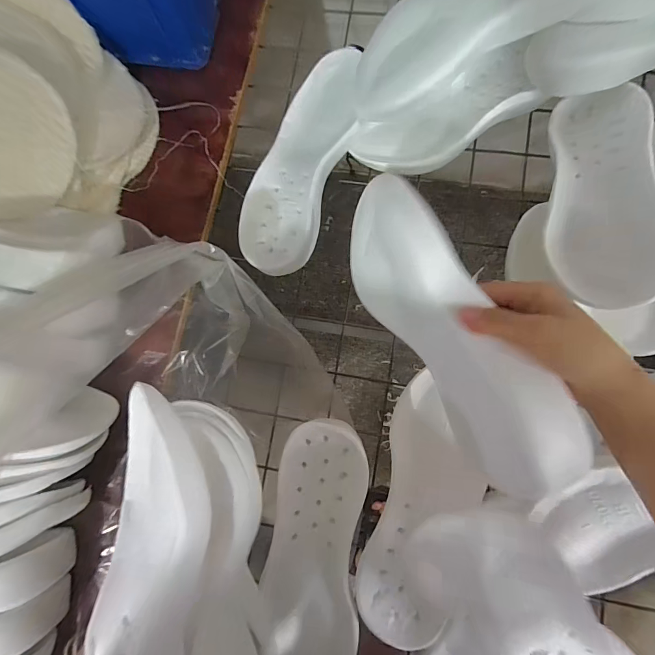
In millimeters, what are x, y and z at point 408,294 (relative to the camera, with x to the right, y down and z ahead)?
(71, -29, 324)

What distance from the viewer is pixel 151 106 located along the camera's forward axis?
1.661ft

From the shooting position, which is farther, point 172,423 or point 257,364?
point 257,364

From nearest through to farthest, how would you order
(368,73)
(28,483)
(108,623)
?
(108,623), (28,483), (368,73)

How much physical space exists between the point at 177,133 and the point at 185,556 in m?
0.492

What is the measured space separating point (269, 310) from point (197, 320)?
10.9 centimetres

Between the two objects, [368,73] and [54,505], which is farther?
[368,73]

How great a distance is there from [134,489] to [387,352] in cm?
30.7

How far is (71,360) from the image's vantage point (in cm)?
37.0

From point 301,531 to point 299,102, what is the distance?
0.529 meters

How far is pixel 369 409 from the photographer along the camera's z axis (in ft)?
1.525

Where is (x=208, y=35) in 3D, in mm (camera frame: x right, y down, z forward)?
(-162, -399, 507)

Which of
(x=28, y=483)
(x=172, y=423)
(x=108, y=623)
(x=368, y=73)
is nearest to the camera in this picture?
(x=172, y=423)

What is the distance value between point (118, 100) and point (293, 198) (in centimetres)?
26.4

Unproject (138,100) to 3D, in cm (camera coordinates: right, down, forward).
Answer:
(-25.4, -30.4, 49.7)

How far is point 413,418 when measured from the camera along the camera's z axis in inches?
16.68

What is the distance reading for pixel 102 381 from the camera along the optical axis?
380 mm

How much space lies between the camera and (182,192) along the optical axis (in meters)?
0.517

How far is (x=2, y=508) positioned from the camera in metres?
0.351

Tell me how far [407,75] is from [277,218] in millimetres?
217

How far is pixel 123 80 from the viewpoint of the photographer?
1.618 ft

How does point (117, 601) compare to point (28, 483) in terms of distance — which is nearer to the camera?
point (117, 601)

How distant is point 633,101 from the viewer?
1.384 ft
